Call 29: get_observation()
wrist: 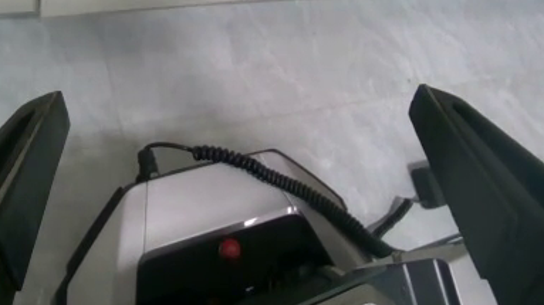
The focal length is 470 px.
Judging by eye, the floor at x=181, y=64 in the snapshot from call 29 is 90.1 centimetres from the camera.
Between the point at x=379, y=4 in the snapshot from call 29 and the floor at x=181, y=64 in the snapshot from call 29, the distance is 57.5 centimetres.
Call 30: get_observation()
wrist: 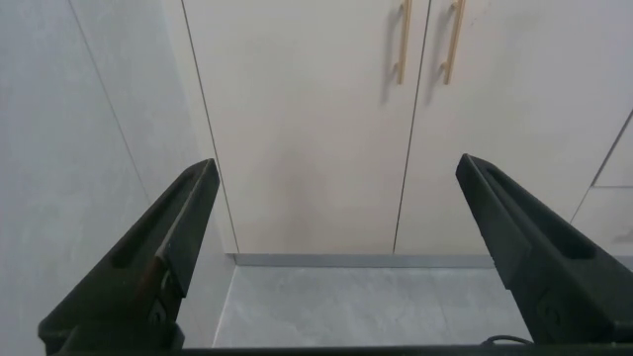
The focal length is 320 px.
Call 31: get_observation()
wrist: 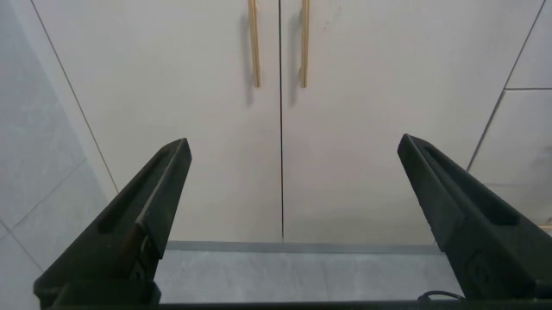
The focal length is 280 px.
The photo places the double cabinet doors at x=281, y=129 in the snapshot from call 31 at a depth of 54.6 centimetres.
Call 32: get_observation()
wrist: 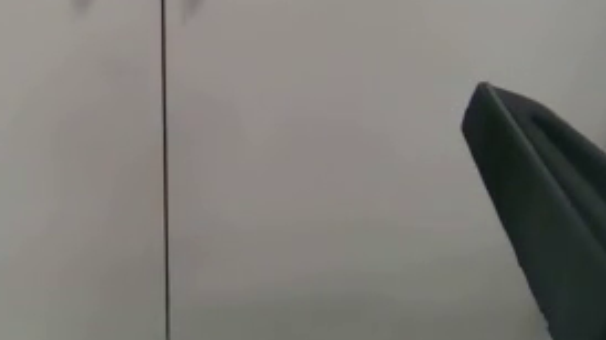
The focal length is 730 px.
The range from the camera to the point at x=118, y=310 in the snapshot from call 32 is 68.6 centimetres.
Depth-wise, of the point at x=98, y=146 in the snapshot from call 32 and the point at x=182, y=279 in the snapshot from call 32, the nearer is the point at x=98, y=146 in the snapshot from call 32.
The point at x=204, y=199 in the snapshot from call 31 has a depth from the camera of 65.8 centimetres.
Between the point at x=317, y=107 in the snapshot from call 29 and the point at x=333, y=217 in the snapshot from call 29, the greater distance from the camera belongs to the point at x=317, y=107 in the snapshot from call 29.
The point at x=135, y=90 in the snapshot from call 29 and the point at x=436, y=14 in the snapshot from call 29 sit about 86.4 centimetres from each other.
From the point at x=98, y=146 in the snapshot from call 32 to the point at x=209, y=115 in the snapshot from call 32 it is 9.4 centimetres.
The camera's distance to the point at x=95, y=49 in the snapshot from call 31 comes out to 46.6 centimetres.
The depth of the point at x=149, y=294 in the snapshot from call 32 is 67.6 centimetres.
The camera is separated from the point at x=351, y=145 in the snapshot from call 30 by 63.7 centimetres.
